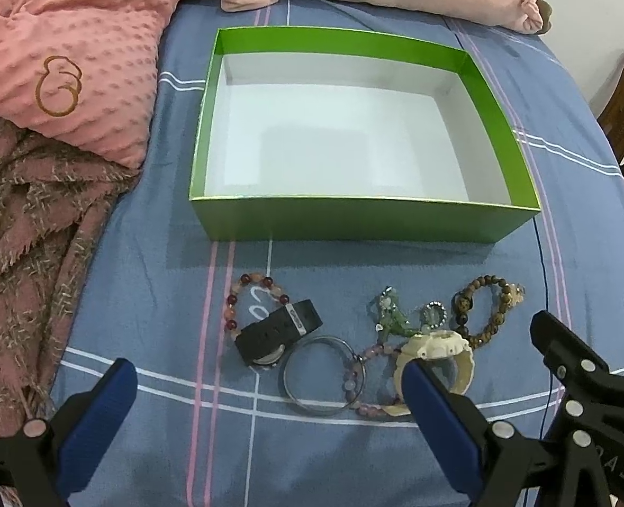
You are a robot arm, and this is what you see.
The black watch at 276,334 is it farther from camera than the point at 376,360? Return a boolean.
false
The point at 150,139 is it farther from camera than the green box at 352,220? Return a boolean.
true
The point at 406,43 is it farther from camera than the point at 375,359? Return a boolean.
true
Is distance camera to the pink dotted blanket at 56,37 smaller than 4 inches? Return a boolean.
false
Report the depth value at the point at 376,260.
It's 10.7 inches away.
distance from camera to the point at 116,482?
Its depth is about 7.2 inches.
